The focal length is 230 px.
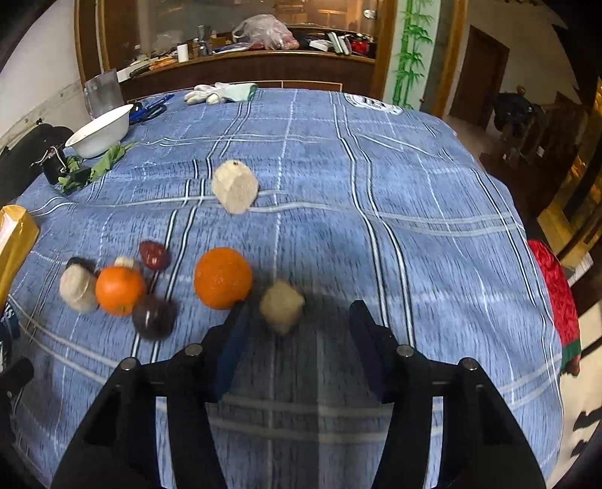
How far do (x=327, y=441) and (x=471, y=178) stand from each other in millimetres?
275

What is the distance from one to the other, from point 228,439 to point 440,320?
138 millimetres

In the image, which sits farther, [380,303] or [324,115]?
[324,115]

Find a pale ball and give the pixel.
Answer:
[78, 288]

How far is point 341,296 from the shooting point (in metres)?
0.137

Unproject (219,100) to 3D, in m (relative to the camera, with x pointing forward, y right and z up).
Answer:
(0.359, -0.149, 0.283)

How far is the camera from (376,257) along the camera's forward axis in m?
0.150

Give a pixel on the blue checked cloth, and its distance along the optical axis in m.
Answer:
(414, 226), 0.175 m

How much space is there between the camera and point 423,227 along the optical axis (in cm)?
17.7

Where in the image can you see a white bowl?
(100,132)

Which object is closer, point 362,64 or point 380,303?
point 380,303

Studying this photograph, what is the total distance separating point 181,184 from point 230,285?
142 mm

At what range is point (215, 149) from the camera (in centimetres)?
24.6

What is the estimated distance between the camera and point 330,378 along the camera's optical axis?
10.7 cm

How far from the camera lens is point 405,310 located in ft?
0.419

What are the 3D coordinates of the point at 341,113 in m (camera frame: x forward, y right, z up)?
(0.329, 0.071, 0.222)

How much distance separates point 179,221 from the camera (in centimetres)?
17.1

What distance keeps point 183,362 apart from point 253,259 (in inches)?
3.70

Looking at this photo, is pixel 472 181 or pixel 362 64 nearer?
pixel 472 181

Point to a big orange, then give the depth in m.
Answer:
[223, 277], 0.114 m

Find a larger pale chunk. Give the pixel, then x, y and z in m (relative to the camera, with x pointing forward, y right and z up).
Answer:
[235, 187], at (0.163, -0.046, 0.045)

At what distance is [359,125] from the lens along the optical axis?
11.76 inches

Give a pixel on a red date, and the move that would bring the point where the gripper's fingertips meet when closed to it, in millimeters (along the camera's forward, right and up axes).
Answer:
(153,256), offset (9, -101, 31)
